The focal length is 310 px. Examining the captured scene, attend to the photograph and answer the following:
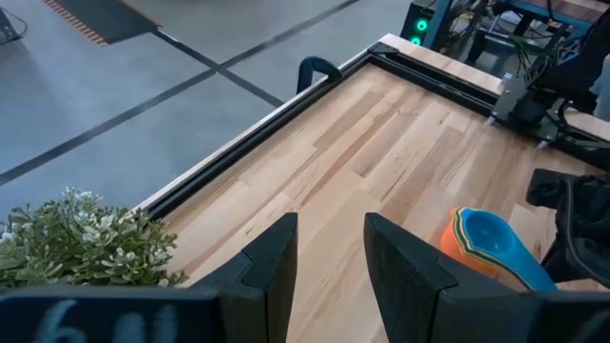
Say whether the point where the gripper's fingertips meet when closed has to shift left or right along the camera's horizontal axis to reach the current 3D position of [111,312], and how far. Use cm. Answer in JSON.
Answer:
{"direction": "left", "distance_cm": 3.3}

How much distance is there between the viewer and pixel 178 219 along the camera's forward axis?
1.452 ft

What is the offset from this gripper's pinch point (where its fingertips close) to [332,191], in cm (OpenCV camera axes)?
(3.1, 1.0, 39.2)

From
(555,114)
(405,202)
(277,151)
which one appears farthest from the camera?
(555,114)

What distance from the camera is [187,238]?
1.398 ft

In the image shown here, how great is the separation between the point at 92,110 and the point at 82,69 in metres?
0.455

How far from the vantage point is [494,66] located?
2.221 meters

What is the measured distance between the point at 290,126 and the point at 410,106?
0.902ft

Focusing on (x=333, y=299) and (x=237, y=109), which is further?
(x=237, y=109)

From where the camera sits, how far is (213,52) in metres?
2.281

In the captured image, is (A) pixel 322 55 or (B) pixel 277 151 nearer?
(B) pixel 277 151

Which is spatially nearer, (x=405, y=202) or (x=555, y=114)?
(x=405, y=202)

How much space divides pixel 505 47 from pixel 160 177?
2379mm

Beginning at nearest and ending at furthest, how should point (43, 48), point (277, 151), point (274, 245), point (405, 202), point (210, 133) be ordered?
point (274, 245) < point (405, 202) < point (277, 151) < point (210, 133) < point (43, 48)

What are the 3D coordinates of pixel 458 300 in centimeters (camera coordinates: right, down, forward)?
(2.6, 2.2, 5.3)

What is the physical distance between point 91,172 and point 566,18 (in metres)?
2.243

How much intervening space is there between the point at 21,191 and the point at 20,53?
126.5 centimetres

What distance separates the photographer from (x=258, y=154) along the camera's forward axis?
537 mm

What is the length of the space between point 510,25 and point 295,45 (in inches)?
60.46

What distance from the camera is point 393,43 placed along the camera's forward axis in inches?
32.73

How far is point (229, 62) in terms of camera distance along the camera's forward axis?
2.227 m

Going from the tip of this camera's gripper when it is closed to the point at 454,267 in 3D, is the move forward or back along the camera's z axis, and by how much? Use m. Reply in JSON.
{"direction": "back", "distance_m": 0.042}

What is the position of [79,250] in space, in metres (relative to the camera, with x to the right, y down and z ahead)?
(-0.144, 0.048, 0.194)

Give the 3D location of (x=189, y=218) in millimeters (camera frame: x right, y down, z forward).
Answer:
(-170, 65, 445)

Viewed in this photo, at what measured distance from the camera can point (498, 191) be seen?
0.536 metres

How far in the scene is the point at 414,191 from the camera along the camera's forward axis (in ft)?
1.703

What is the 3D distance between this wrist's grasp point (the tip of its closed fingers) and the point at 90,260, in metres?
0.171
